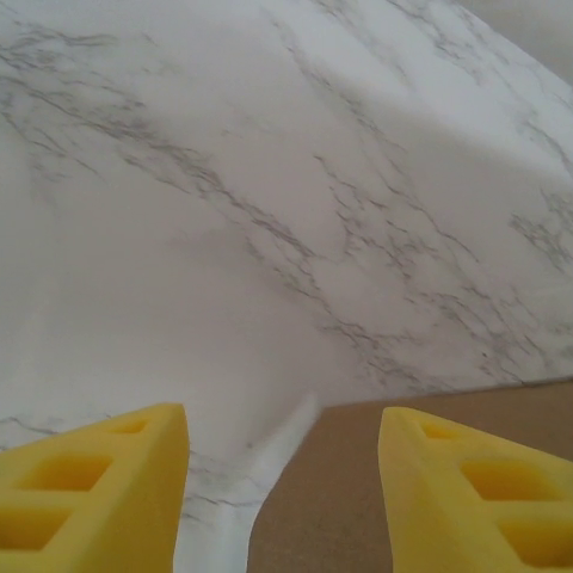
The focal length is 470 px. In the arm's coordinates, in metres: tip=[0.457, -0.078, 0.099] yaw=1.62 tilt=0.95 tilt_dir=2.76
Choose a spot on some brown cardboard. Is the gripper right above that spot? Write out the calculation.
Brown cardboard: at (321, 522)
Spot straight below the gripper: (161, 430)
Gap right in the picture ≈ 0.063 m
Gap up in the picture ≈ -0.032 m
Picture right, in the arm's axes = (cos(yaw), sin(yaw)) = (cos(1.62), sin(1.62)) = (-0.049, 0.999)
Picture up, in the arm's axes = (-sin(yaw), cos(yaw)) = (-0.999, -0.049)
Move = gap right · picture right + gap up · picture up = 0.063 · (-0.049, 0.999) + (-0.032) · (-0.999, -0.049) = (0.029, 0.065) m
Target = tip + move = (0.457, -0.078) + (0.029, 0.065) = (0.486, -0.013) m
Distance to move = √(0.029² + 0.065²) = 0.071 m
Lined up (within 0.02 m)? 0.071 ≥ 0.02, so no
